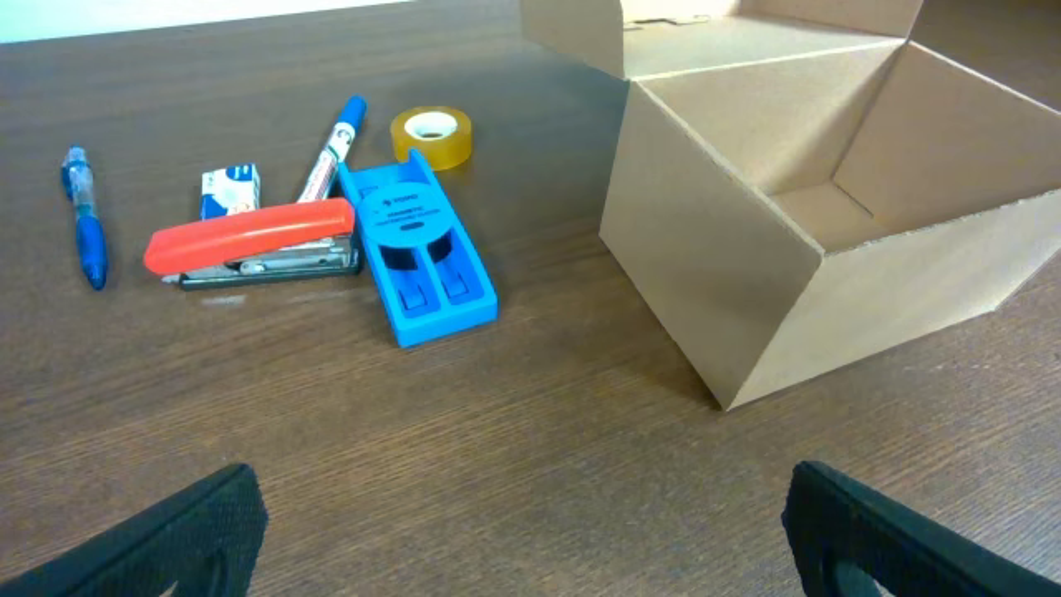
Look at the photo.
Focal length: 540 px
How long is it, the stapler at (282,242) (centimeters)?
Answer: It comes to about 10.2 cm.
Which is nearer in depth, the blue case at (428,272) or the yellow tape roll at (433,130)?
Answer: The blue case, by the look of it.
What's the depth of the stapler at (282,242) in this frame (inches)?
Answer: Approximately 10.7 in.
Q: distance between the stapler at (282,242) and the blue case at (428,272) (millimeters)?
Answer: It's about 75 mm.
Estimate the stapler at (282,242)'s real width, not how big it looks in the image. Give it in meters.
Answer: The stapler at (282,242): about 0.038 m.
